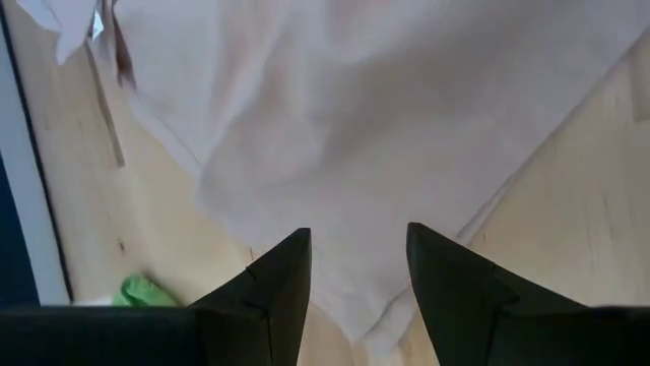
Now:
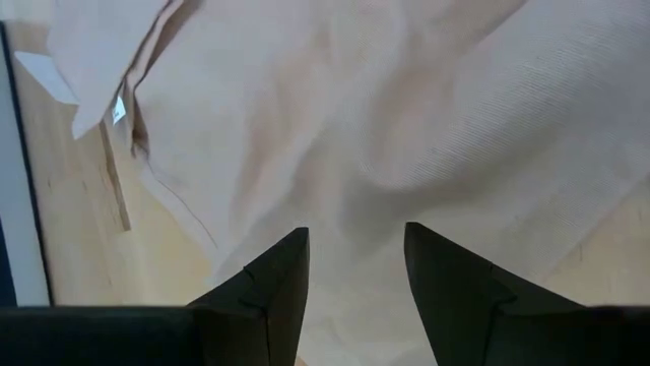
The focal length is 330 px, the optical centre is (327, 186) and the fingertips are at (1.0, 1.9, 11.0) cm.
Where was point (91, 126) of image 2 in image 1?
[73, 50]
